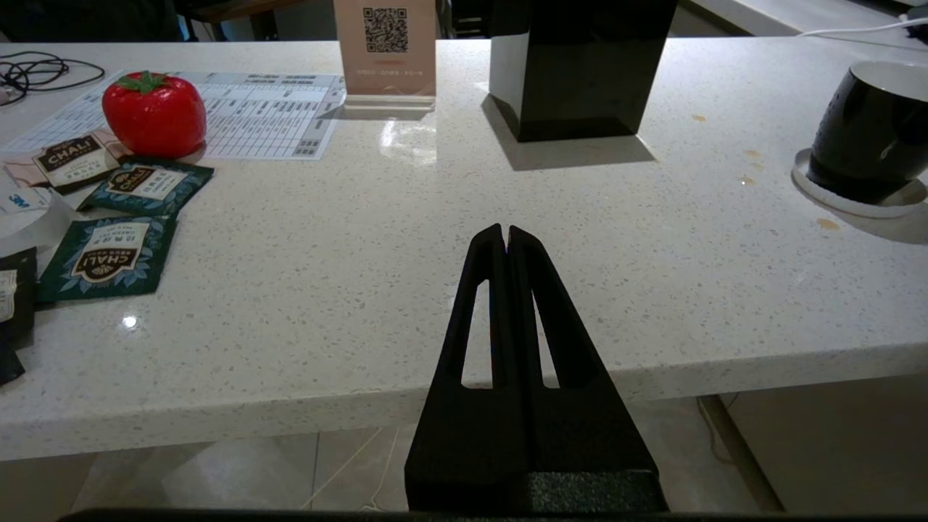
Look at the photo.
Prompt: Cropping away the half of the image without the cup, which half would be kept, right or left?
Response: Right.

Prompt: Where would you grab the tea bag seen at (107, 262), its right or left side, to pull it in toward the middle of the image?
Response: Right.

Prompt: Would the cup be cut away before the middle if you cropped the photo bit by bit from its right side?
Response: Yes.

